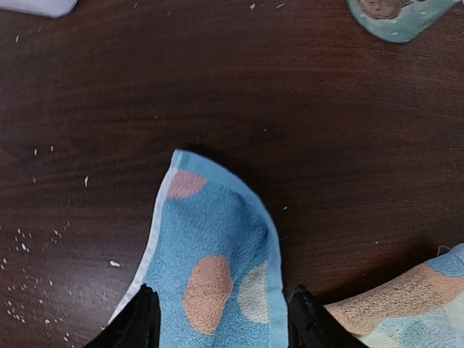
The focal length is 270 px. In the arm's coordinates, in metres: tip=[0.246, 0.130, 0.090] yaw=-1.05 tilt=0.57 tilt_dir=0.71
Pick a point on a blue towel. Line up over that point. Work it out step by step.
Blue towel: pixel (211, 261)
Going straight down, the gripper lands at: (236, 259)
Error right in the picture ≈ -0.016 m
Error up in the picture ≈ 0.000 m
Picture right, in the arm's axes = (cos(yaw), sin(yaw)) = (cos(-1.05), sin(-1.05)) = (0.498, -0.867)
Picture up, in the arm's axes = (-sin(yaw), cos(yaw)) = (0.867, 0.498)
Move = error right · picture right + error up · picture up = -0.016 · (0.498, -0.867) + 0.000 · (0.867, 0.498) = (-0.008, 0.014) m
New position = tip + move = (0.246, 0.130) + (-0.008, 0.014) = (0.238, 0.144) m
Distance to move = √((-0.008)² + 0.014²) = 0.016 m
Lined up to begin with (within 0.02 m)? 0.016 < 0.02, so yes
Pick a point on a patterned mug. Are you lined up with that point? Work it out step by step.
Patterned mug: pixel (395, 3)
Going straight down, the gripper lands at: (236, 259)
Error right in the picture ≈ 0.119 m
Error up in the picture ≈ 0.161 m
Picture right, in the arm's axes = (cos(yaw), sin(yaw)) = (cos(-1.05), sin(-1.05)) = (0.498, -0.867)
Picture up, in the arm's axes = (-sin(yaw), cos(yaw)) = (0.867, 0.498)
Move = error right · picture right + error up · picture up = 0.119 · (0.498, -0.867) + 0.161 · (0.867, 0.498) = (0.199, -0.023) m
New position = tip + move = (0.246, 0.130) + (0.199, -0.023) = (0.445, 0.107) m
Distance to move = √(0.199² + (-0.023)²) = 0.200 m
Lined up (within 0.02 m)? 0.200 ≥ 0.02, so no
